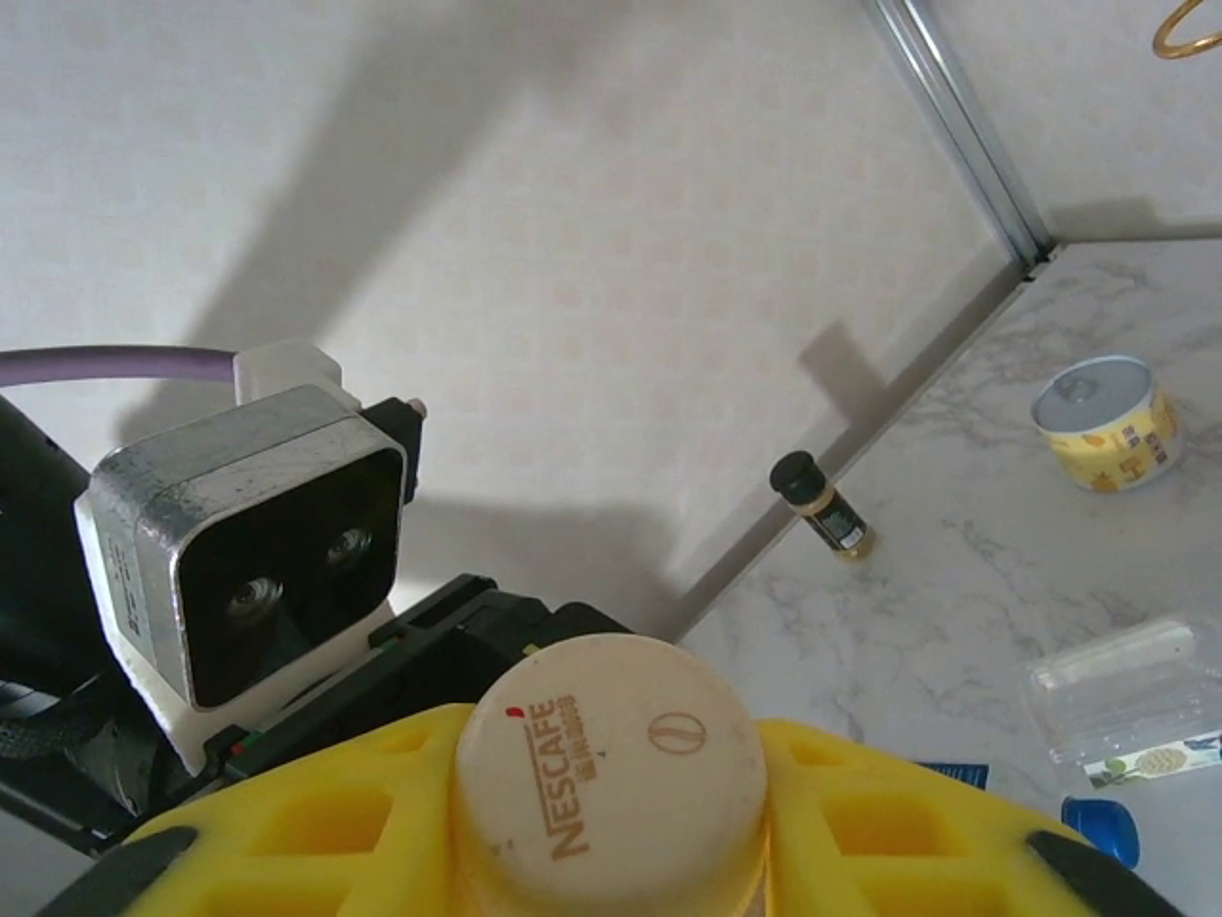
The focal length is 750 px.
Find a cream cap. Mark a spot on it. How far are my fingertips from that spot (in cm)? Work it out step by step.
Where the fingertips would meet: at (615, 754), depth ≈ 9.3 cm
Cream cap: at (608, 734), depth ≈ 7.7 cm
Forward = object depth - fingertip depth = 7.7 - 9.3 = -1.6 cm
Right of the fingertips ≈ -0.1 cm
Down from the fingertips ≈ -0.8 cm
Distance = sqrt(forward^2 + right^2 + down^2) = sqrt((-1.6)^2 + (-0.1)^2 + (-0.8)^2) = 1.8 cm
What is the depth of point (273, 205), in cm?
58.2
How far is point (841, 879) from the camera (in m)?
0.059
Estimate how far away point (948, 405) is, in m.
0.698
